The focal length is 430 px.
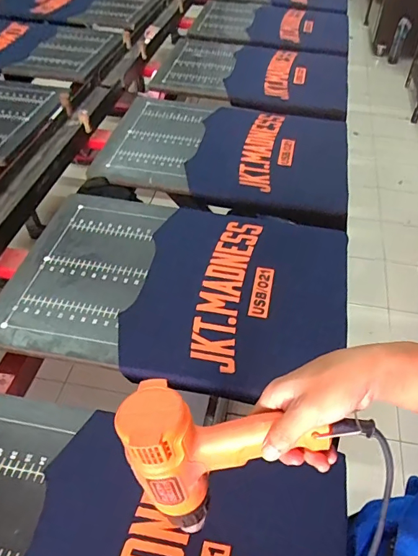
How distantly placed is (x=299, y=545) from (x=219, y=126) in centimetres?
105.0

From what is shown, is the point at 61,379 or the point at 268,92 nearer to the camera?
the point at 61,379

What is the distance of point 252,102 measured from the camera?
5.059 feet

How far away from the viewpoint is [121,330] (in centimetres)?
73.4

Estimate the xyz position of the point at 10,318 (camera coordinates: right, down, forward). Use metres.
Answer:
(-0.330, 0.070, 0.740)

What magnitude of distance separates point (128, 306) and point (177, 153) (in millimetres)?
530

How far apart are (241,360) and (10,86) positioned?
124.5cm

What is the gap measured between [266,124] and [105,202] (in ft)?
1.81

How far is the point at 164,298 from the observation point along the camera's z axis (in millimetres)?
774

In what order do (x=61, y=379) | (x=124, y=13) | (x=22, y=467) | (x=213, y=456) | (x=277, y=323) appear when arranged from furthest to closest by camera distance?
(x=124, y=13)
(x=277, y=323)
(x=61, y=379)
(x=22, y=467)
(x=213, y=456)

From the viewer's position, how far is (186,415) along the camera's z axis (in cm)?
36.7

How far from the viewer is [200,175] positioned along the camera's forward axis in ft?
3.50

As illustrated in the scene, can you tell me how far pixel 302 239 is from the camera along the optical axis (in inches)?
36.63

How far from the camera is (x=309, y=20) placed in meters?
2.06

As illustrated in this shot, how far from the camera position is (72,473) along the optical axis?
0.56 meters

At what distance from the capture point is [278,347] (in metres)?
0.71

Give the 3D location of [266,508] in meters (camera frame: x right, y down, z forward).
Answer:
(0.071, 0.287, 0.519)

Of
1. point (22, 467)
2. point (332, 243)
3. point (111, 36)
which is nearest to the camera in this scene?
point (22, 467)

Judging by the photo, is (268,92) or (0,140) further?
(268,92)

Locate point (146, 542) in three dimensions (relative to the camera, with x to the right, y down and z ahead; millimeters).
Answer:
(-75, 317, 503)

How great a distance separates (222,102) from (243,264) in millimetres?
787

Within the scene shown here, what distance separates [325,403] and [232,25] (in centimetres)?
201.8
